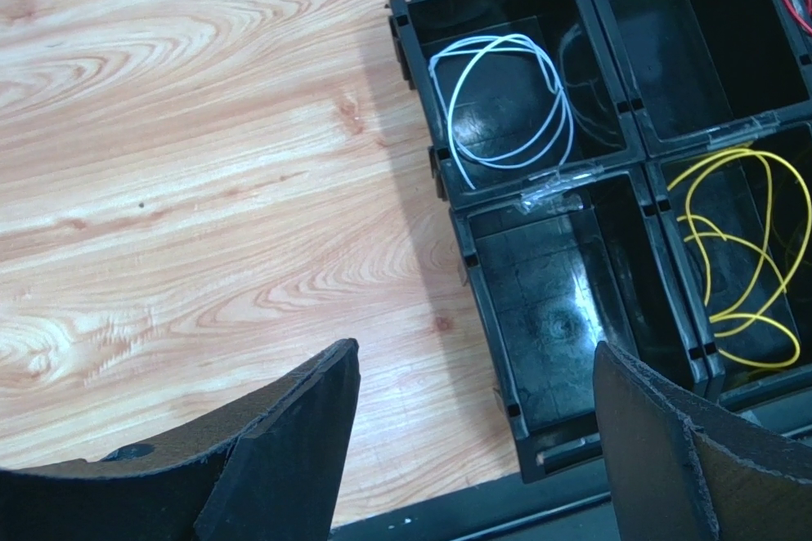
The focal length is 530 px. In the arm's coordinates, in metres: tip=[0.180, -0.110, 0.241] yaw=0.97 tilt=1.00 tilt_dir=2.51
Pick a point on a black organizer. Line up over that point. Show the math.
Black organizer: at (581, 265)
Spot straight below the gripper: (462, 355)
Error right in the picture ≈ 0.086 m
Error up in the picture ≈ 0.066 m
Picture right, in the arm's axes = (cos(yaw), sin(yaw)) = (cos(0.97), sin(0.97)) = (0.565, 0.825)
Picture up, in the arm's axes = (-sin(yaw), cos(yaw)) = (-0.825, 0.565)
Move = error right × picture right + error up × picture up = 0.086 × (0.565, 0.825) + 0.066 × (-0.825, 0.565) = (-0.006, 0.108) m
Target = tip + move = (0.180, -0.110) + (-0.006, 0.108) = (0.174, -0.002) m
Length of the move = √((-0.006)² + 0.108²) = 0.108 m
Lined up before moving (within 0.02 m)? 0.108 ≥ 0.02, so no
